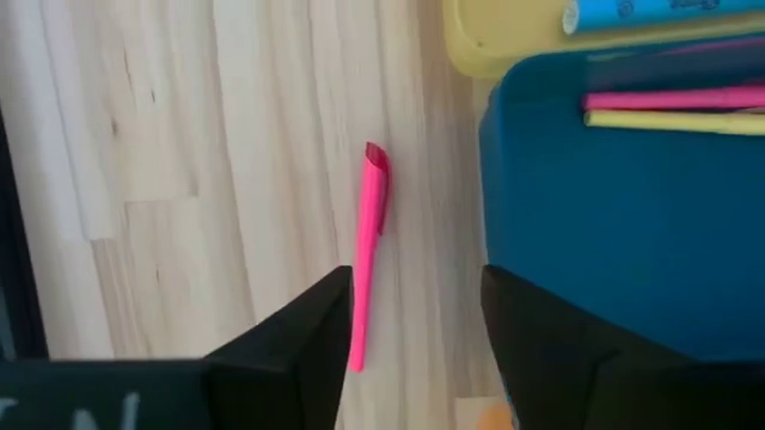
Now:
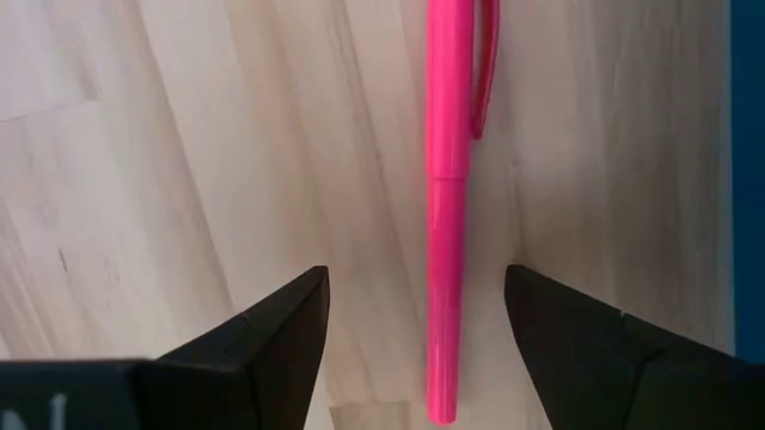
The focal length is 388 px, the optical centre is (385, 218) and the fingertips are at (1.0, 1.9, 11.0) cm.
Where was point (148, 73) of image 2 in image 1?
[228, 188]
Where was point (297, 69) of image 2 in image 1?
[302, 196]
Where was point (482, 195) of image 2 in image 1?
[382, 260]
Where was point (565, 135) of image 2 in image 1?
[419, 241]
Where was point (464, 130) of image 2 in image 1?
[375, 234]
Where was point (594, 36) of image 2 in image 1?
[430, 202]
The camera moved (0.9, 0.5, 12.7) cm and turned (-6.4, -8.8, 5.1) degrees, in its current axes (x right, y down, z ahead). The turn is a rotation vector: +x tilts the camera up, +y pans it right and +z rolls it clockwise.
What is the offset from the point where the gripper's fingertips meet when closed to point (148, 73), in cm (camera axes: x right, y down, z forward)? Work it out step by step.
Same point in image 1: (228, 188)
Lens distortion: small
With the camera's turn undone = (228, 188) rotated by (6.4, 8.8, -5.1) degrees = (288, 157)
Parallax in x = 288 − 148 = 140 px
Pixels from centre = 288 − 385 = -97 px
Depth = (focal length × move right − pixels from centre × move ahead) / parallax = (388 × 0.9 − (-97) × 12.7) / 140 = (349.2 − (-1231.9)) / 140 = 1581.1 / 140 = 11.3 cm
Right of the camera = (x − centre x) × depth / focal length = (148 − 385) × 11.3 / 388 = -6.9 cm
Down from the camera = (y − centre y) × depth / focal length = (73 − 218) × 11.3 / 388 = -4.2 cm
Offset = (right, down, depth) − fingertips = (-6.9, -4.2, 11.3) − (1.0, 1.9, 11.0) = (-7.9, -6.1, 0.3) cm
Between the fingers? no
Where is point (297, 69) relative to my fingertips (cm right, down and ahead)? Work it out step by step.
Same point in image 1: (302, 196)
Lens distortion: small
With the camera's turn undone = (302, 196) rotated by (6.4, 8.8, -5.1) degrees = (359, 158)
Parallax in y = 158 − 69 = 89 px
Pixels from centre = 158 − 218 = -60 px
Depth = (focal length × move down − pixels from centre × move ahead) / parallax = (388 × 0.5 − (-60) × 12.7) / 89 = (194 − (-762)) / 89 = 956 / 89 = 10.7 cm
Right of the camera = (x − centre x) × depth / focal length = (297 − 385) × 10.7 / 388 = -2.4 cm
Down from the camera = (y − centre y) × depth / focal length = (69 − 218) × 10.7 / 388 = -4.1 cm
Offset = (right, down, depth) − fingertips = (-2.4, -4.1, 10.7) − (1.0, 1.9, 11.0) = (-3.4, -6.0, -0.3) cm
Between the fingers? no
